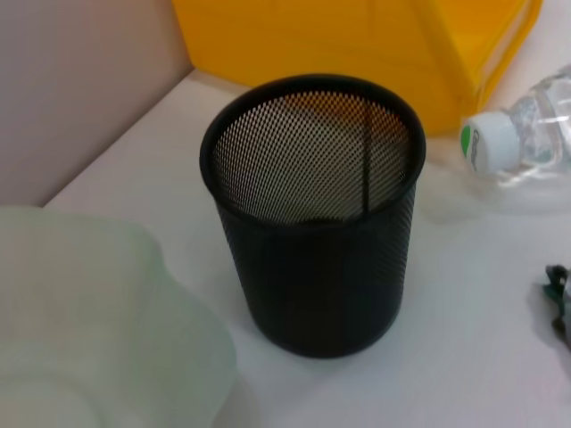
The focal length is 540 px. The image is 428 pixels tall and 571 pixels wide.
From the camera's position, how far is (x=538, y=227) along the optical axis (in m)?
0.29

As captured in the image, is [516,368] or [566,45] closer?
[516,368]

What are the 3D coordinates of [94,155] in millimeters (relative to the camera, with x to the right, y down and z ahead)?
(-123, -40, 362)

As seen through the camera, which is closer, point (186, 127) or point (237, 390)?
point (237, 390)

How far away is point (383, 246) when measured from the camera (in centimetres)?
20.3

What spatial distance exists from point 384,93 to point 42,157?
21.7cm

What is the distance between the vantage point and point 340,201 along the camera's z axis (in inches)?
10.96

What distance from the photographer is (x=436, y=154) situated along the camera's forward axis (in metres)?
0.33

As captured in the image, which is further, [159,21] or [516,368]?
[159,21]

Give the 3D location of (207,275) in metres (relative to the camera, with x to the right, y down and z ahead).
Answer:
(-0.039, 0.032, 0.294)

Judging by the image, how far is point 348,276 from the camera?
207mm

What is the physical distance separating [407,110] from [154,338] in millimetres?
146

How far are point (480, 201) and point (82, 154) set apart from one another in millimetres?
247

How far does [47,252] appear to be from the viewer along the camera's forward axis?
265 mm

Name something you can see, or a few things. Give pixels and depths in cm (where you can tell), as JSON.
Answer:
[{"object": "plate", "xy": [90, 312], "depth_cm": 26.6}, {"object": "black mesh pen holder", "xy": [312, 224]}]

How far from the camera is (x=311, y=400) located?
0.805ft

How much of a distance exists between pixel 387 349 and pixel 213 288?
9.5cm

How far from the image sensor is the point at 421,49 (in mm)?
277
